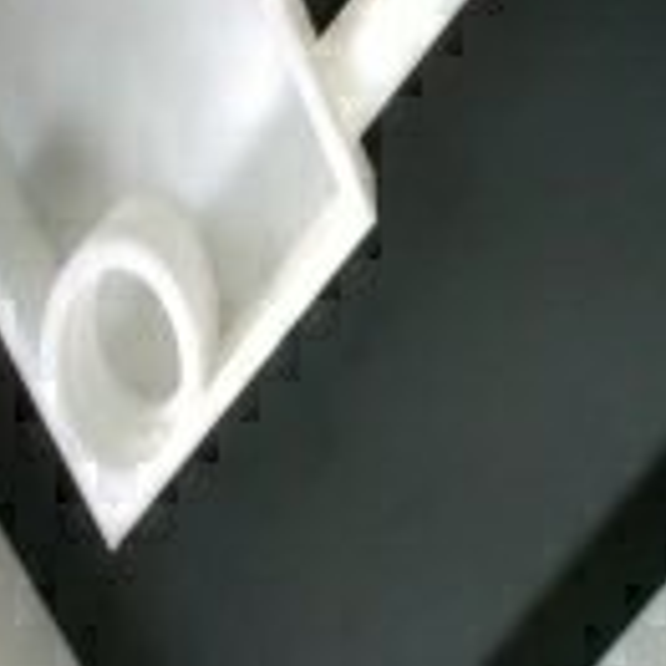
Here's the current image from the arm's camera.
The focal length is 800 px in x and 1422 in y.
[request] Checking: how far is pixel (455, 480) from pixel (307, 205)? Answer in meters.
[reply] approx. 0.055 m
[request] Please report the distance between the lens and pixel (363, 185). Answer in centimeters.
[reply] approx. 17.0 cm
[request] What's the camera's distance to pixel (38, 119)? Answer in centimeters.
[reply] approx. 19.1 cm
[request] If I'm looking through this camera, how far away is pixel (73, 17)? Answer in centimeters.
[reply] approx. 18.7 cm
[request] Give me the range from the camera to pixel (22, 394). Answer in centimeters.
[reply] approx. 20.5 cm
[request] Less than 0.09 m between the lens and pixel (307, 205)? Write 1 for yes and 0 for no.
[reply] 0
